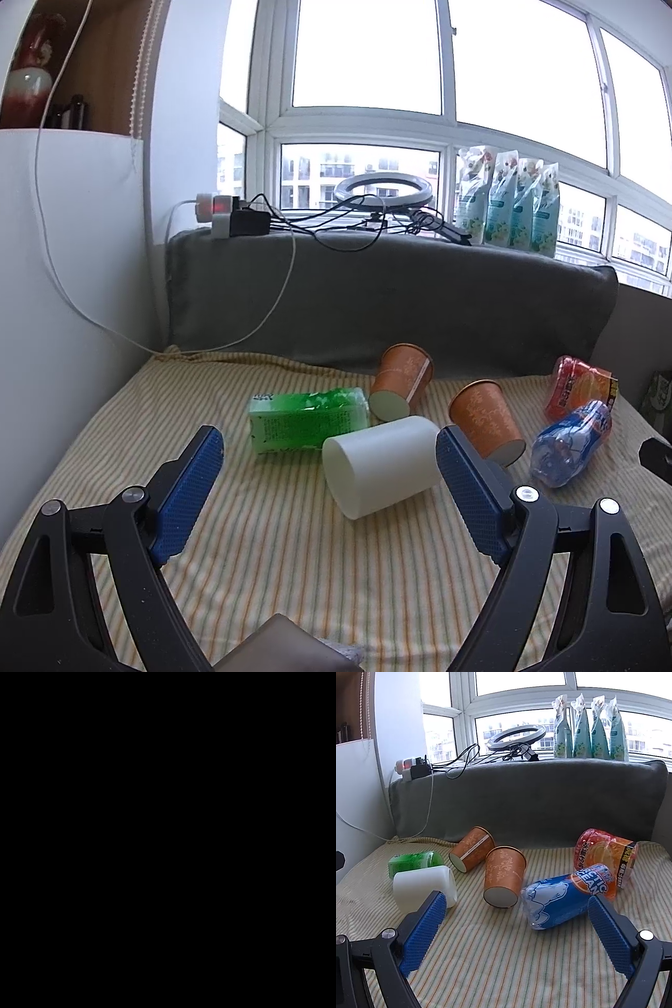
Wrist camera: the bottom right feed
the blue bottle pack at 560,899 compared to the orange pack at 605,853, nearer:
The blue bottle pack.
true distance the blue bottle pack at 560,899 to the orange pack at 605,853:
11.2 cm.
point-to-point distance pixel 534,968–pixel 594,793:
38.7 cm.
